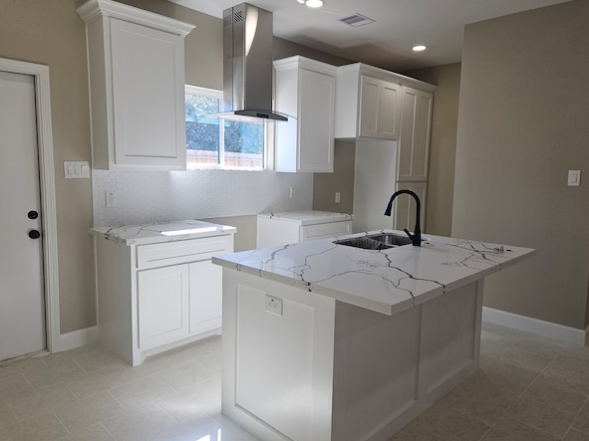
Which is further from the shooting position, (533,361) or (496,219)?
(496,219)

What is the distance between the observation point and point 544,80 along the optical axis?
11.5 ft

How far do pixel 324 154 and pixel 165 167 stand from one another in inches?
70.1

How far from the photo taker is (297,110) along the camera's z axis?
4160 millimetres

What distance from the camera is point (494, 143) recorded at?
3.81 metres

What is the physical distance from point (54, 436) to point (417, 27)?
4.16m

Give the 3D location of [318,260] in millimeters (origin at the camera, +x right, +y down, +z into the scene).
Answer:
(122, 203, 2183)

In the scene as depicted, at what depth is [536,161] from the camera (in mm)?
3563

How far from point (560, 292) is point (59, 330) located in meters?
3.93

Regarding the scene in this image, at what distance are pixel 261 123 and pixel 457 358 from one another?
9.21ft

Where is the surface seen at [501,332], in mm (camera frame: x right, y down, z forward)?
(1773, 963, 3648)

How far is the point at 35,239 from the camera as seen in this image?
10.0 feet

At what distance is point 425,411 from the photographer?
2409 millimetres

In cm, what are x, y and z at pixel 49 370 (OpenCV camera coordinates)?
(-163, 100, 288)

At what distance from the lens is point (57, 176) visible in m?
3.06

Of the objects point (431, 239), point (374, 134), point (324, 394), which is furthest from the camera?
point (374, 134)

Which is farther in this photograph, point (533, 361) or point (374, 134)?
point (374, 134)

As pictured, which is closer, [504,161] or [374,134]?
[504,161]

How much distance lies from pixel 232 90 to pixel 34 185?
66.4 inches

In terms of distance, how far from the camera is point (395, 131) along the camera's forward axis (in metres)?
4.94

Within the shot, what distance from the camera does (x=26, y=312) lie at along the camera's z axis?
3.07 meters

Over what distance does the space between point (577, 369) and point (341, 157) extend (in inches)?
126

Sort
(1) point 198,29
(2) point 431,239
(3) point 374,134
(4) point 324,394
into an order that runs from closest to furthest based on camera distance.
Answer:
1. (4) point 324,394
2. (2) point 431,239
3. (1) point 198,29
4. (3) point 374,134
